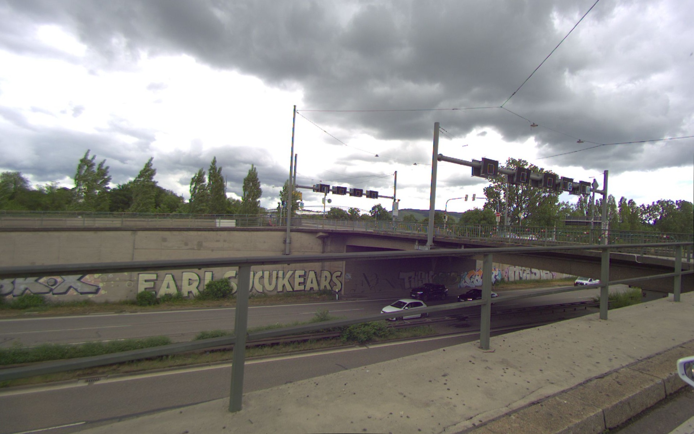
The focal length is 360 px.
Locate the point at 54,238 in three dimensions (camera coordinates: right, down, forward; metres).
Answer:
(-21.83, 1.36, 26.32)

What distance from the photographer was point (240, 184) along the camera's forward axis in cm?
4495

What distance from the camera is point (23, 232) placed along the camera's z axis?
83.6 ft

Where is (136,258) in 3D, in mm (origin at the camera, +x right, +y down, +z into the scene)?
(-17354, 3013, 28966)

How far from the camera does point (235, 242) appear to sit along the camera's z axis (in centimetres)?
3293

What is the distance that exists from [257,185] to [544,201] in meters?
64.2

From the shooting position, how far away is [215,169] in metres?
48.4

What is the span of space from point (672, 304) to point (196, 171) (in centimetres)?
4293

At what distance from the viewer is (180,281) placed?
1204 inches

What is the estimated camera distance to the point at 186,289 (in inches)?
1211

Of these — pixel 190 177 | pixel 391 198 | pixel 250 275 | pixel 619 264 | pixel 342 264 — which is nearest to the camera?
pixel 619 264

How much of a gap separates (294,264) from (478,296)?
18951 millimetres

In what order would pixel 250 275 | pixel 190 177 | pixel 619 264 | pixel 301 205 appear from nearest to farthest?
pixel 619 264 → pixel 250 275 → pixel 190 177 → pixel 301 205

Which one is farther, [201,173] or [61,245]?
[201,173]

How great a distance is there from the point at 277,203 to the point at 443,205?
2901 cm

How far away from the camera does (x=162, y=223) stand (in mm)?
36427

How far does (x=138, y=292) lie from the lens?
92.8ft

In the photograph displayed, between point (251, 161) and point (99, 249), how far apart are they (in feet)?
68.4

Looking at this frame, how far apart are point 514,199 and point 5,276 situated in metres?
82.2

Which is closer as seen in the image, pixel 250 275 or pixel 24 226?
pixel 24 226

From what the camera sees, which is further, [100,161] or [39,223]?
[100,161]

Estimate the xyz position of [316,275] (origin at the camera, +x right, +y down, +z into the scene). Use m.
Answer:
(-3.49, 5.55, 37.03)

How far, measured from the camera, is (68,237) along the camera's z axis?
87.8ft
